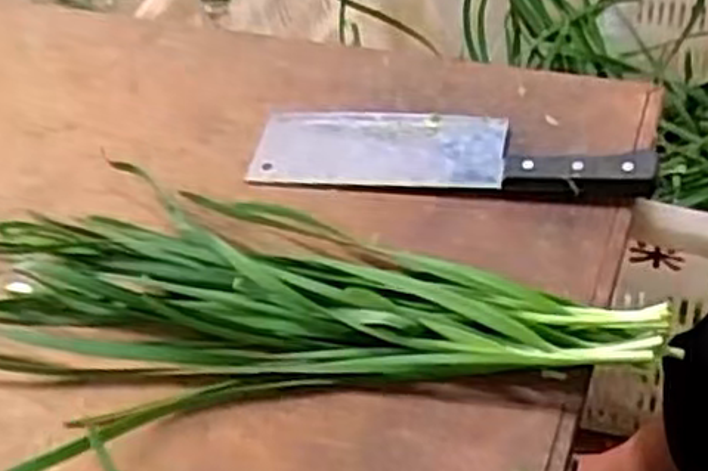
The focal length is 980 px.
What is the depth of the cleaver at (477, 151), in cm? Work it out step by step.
Opposite edges: (257, 146), (657, 164)
Actual span ≈ 26.7 cm
Span in pixels = √((657 - 257)² + (164 - 146)²) = 400 px
Distance = focal length × actual span / span in pixels = 980 × 26.7 / 400 = 65.4 cm
